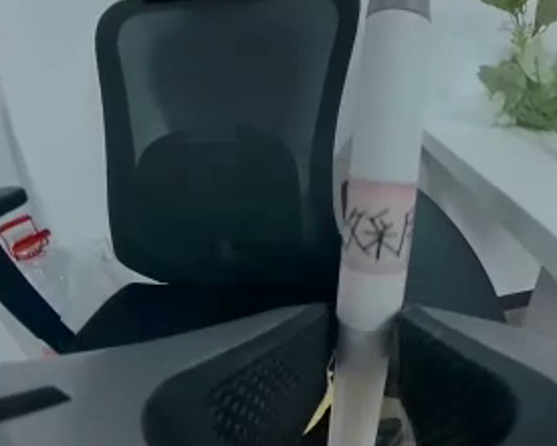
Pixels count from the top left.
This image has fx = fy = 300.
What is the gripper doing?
Holding a white tube or pole
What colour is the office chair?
The chair is black.
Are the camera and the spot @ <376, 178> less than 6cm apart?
No
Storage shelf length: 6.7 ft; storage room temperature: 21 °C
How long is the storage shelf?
6.7 ft
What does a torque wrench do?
It tightens a fastener to a set torque.
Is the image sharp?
No, it looks rather soft and slightly blurry.
